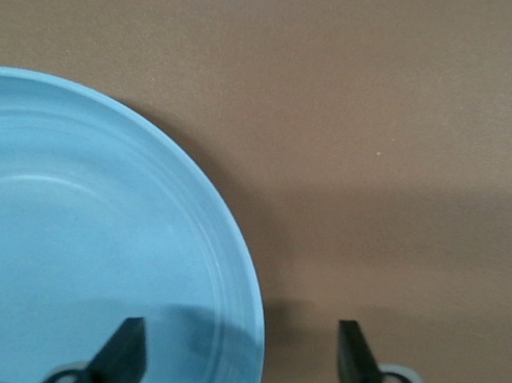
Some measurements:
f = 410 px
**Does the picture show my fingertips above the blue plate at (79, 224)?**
Nope.

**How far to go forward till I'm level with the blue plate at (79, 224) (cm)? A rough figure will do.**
1 cm or so.

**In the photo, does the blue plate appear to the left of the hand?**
yep

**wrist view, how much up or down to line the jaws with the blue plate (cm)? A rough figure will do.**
Offset is 4 cm up.

